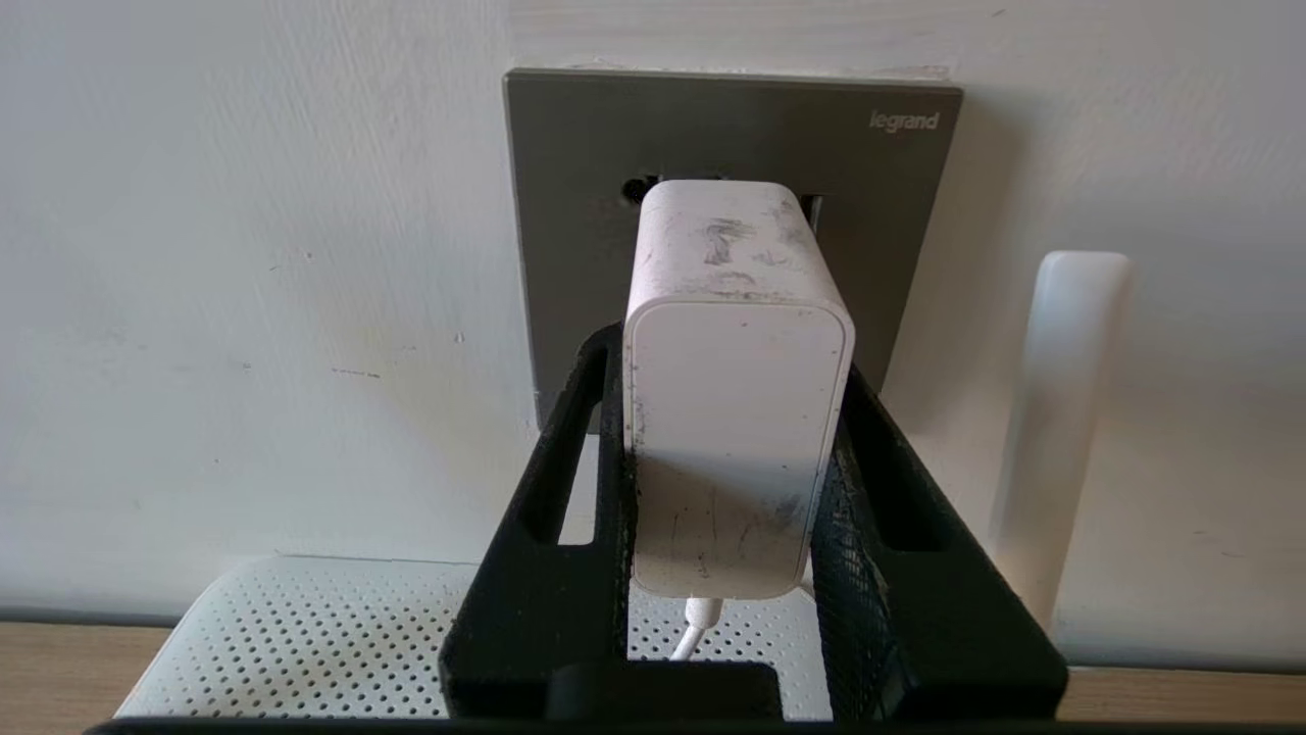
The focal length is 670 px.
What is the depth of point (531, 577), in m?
0.074
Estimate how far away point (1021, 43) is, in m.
0.137
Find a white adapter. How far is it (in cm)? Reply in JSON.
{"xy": [737, 355], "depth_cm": 9.0}
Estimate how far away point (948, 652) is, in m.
0.066
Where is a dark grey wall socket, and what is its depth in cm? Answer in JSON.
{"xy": [614, 131], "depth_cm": 14.0}
